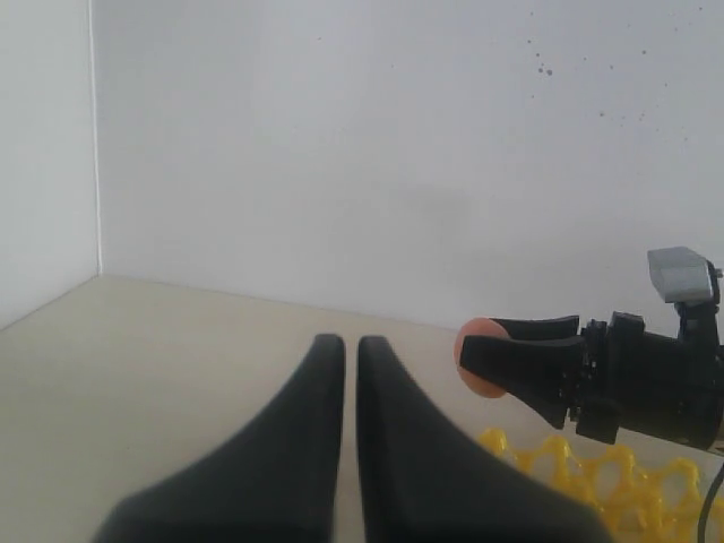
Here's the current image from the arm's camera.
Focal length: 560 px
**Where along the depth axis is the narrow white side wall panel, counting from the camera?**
600 mm

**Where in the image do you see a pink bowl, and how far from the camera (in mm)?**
not visible

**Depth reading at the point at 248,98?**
642 mm

